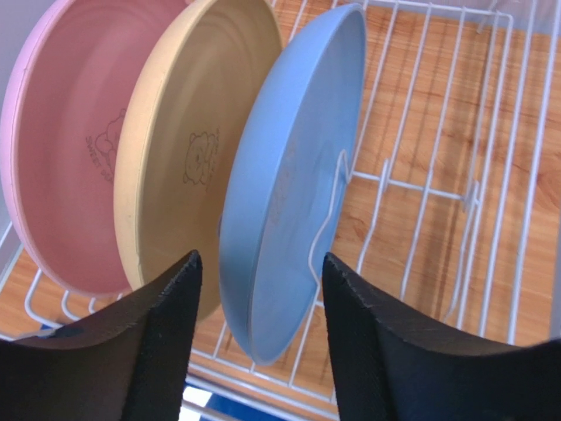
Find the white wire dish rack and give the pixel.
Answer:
(534, 175)

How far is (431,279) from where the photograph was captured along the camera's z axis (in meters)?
0.31

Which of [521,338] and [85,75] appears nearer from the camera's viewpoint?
[85,75]

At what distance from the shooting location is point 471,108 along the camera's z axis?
1.166 feet

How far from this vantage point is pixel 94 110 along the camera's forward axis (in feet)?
0.72

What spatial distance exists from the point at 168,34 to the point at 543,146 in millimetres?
331

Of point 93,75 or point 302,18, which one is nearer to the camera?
point 93,75

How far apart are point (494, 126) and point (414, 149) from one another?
74 millimetres

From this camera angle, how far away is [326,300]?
0.315 ft

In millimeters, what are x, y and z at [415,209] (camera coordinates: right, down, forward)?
(114, -1, 328)

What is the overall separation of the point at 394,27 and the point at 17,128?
14.25 inches

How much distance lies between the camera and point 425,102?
361mm

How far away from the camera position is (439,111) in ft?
1.17

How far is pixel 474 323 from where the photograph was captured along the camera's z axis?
29.5cm

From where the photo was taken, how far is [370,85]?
37.1 centimetres

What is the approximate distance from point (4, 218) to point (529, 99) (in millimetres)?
539

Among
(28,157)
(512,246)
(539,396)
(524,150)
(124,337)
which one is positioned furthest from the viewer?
(524,150)

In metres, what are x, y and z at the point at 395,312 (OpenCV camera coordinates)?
(0.026, 0.023, 0.085)
